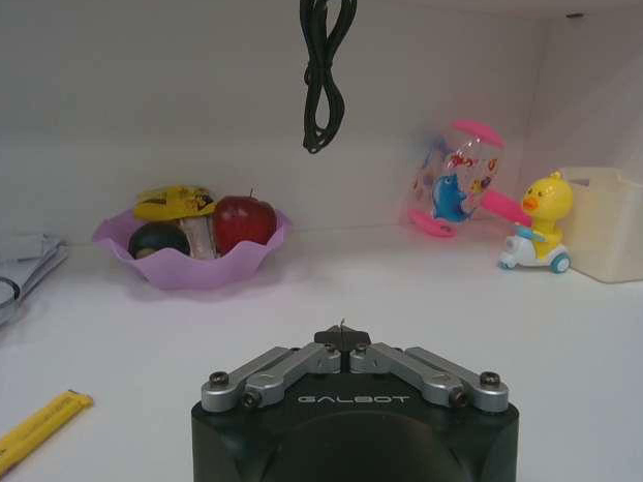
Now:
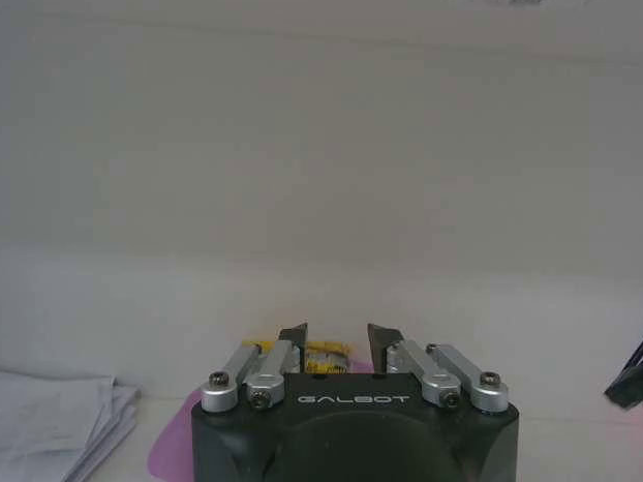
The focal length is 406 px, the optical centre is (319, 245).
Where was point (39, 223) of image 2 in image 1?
out of view
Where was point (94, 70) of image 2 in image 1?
out of view
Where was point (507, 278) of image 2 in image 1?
hidden
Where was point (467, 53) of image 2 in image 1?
out of view
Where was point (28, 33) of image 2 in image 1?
out of view
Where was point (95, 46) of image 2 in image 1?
out of view
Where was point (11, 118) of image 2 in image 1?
out of view
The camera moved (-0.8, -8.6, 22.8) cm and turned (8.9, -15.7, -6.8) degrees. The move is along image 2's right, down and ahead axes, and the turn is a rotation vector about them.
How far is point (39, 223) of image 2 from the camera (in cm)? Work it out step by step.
Same point in image 1: out of view, so can't triangulate
Estimated depth ≈ 37.7 cm
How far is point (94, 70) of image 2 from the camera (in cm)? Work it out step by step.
Same point in image 1: out of view, so can't triangulate
Estimated depth ≈ 34.6 cm
